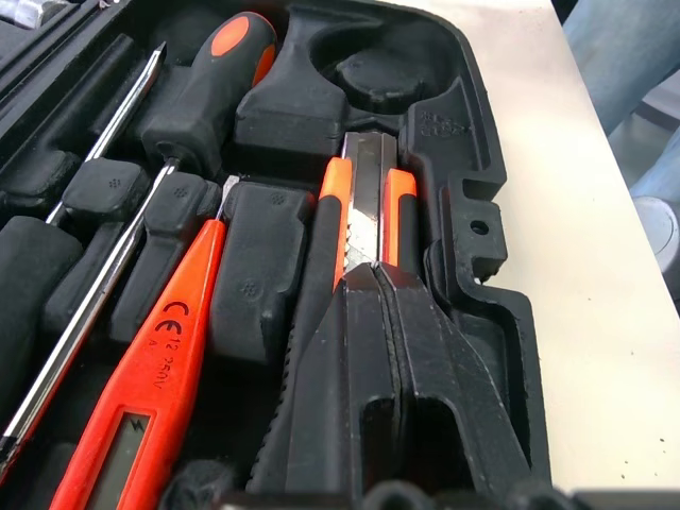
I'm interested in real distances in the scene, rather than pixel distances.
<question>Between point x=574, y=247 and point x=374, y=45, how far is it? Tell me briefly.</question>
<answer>About 11.7 cm apart.</answer>
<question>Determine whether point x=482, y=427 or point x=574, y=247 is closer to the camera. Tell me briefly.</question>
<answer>Closer: point x=482, y=427</answer>
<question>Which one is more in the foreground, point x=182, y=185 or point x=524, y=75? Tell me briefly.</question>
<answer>Should be point x=182, y=185.</answer>
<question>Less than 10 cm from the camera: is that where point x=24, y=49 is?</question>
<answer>no</answer>
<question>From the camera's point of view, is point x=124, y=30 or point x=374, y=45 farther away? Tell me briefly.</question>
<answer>That would be point x=374, y=45.</answer>
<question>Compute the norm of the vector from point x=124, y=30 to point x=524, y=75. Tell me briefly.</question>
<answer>I'd say 18.0 cm.</answer>
